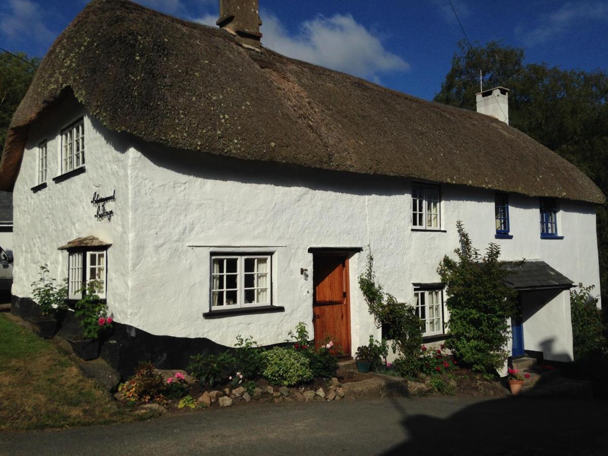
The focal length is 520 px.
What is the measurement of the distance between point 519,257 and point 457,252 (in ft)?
9.23

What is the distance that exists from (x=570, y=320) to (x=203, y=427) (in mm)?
10939

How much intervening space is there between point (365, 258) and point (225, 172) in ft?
11.1

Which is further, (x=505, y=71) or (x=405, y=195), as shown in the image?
(x=505, y=71)

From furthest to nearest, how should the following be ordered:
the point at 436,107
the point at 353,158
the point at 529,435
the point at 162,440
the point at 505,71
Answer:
the point at 505,71 → the point at 436,107 → the point at 353,158 → the point at 529,435 → the point at 162,440

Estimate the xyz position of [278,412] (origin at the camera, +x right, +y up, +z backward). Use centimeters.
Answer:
(-35, -254, -720)

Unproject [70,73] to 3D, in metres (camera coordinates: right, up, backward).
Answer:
(-3.74, 2.47, -8.34)

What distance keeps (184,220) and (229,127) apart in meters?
1.65

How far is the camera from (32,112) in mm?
9867

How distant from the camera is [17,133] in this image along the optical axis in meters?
11.2

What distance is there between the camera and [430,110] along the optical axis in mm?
14859

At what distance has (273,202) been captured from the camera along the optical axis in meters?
8.98

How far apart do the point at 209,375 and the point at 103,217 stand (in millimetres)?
2977

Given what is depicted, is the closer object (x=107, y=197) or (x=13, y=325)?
(x=107, y=197)

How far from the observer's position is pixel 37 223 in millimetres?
10828

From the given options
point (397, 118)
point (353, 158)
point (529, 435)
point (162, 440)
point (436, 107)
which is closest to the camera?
point (162, 440)

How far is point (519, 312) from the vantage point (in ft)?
47.7

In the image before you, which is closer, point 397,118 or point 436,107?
point 397,118

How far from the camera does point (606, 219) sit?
2306cm

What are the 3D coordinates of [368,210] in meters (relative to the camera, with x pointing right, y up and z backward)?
(1.28, 0.36, -10.40)

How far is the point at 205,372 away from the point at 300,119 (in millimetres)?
4795

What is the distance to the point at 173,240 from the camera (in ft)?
25.8

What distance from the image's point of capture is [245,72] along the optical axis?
32.6 ft
